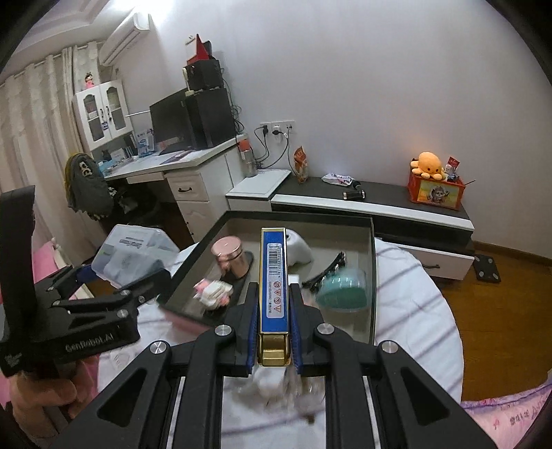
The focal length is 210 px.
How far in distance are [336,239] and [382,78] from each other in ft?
3.642

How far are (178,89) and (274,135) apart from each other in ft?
3.180

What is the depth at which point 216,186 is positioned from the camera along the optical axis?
1.227 meters

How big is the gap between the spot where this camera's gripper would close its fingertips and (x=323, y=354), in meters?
0.065

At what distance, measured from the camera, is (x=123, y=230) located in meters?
0.169

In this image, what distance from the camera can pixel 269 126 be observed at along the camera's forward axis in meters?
1.292

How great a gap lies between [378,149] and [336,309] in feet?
3.895

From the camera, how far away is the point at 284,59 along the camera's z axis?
95.6 cm

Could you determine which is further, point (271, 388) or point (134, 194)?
point (134, 194)

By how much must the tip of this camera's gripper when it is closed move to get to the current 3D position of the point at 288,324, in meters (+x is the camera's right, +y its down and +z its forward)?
(0.007, 0.004, -0.037)

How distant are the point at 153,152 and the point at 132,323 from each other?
2.219 metres

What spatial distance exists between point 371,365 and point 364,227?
31.3 cm

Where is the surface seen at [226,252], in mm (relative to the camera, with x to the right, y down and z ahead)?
(-65, 23, 300)

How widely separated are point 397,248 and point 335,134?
105.6 centimetres

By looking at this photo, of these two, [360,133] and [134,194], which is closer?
[360,133]

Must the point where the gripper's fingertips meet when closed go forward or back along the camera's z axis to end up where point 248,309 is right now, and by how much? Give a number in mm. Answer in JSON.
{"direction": "back", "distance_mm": 39}

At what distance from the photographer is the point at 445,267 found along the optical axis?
88.8cm

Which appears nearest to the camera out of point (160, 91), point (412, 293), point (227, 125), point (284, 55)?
point (412, 293)

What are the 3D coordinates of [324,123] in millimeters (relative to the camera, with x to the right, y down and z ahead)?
(321, -692, 1149)

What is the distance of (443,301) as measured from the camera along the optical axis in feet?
0.766

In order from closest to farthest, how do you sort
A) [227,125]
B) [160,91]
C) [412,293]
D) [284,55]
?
[412,293]
[284,55]
[227,125]
[160,91]

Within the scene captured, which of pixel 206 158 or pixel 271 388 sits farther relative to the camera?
pixel 206 158

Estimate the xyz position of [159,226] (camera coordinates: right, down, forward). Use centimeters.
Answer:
(-113.1, -10.1, 193.9)

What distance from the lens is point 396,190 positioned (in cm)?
110.5

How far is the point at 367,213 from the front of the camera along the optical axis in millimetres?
988

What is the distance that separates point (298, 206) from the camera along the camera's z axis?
114.8cm

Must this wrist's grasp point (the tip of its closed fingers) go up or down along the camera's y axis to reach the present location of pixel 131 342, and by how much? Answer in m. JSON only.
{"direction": "down", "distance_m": 0.023}
